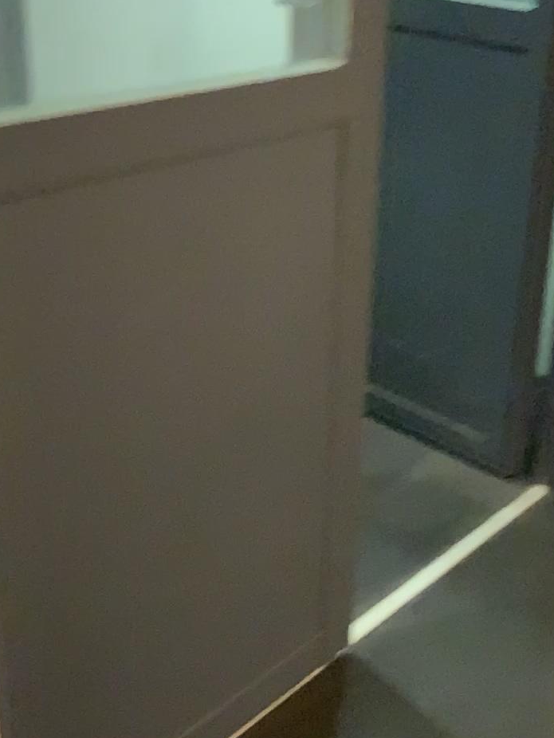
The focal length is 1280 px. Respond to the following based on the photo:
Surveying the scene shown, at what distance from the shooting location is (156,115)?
5.06 feet

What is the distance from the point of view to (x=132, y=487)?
66.7 inches

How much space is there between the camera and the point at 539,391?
9.61 ft

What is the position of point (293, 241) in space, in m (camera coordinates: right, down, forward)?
(0.03, -0.18, 1.85)

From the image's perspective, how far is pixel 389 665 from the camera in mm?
2246

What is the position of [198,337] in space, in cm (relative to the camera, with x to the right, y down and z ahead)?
(-10, -4, 173)

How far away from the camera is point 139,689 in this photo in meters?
1.82

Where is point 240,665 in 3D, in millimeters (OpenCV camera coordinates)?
(-59, 473, 2009)

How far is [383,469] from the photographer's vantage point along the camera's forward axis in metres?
2.95

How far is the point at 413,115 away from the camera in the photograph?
9.72 feet

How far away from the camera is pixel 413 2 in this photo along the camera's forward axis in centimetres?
289

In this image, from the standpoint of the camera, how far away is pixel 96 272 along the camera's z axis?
1543 mm
